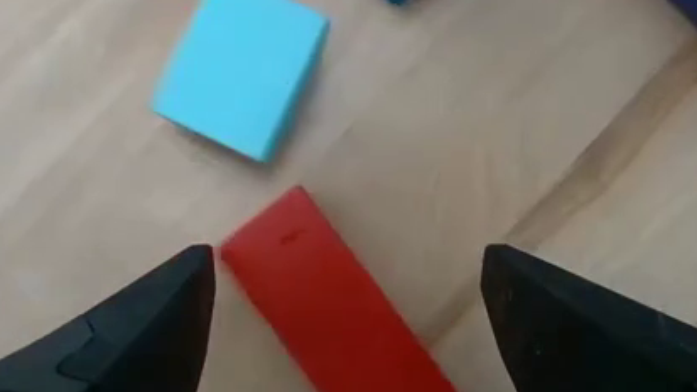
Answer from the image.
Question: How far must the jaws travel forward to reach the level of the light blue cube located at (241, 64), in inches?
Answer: Approximately 1.0 in.

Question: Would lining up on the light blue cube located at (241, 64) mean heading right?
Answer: no

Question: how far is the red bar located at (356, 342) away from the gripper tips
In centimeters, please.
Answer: roughly 1.8 cm

